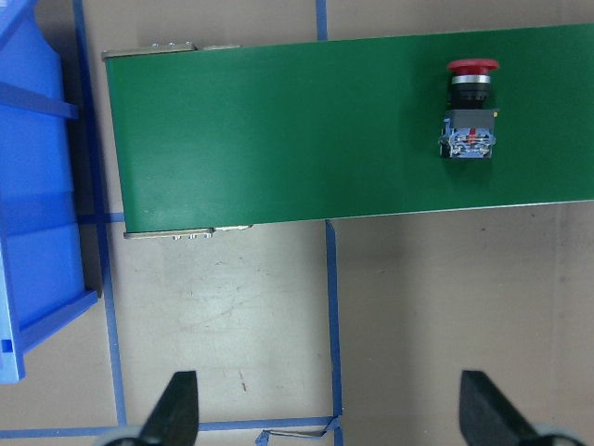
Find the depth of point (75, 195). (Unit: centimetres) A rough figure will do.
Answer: approximately 45 centimetres
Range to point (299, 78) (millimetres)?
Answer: approximately 379 millimetres
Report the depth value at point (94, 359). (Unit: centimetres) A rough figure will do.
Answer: approximately 48 centimetres
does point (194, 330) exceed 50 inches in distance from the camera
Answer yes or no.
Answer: no
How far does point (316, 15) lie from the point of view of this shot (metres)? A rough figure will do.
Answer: approximately 0.42 metres
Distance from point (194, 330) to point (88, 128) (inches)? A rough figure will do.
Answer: approximately 9 inches
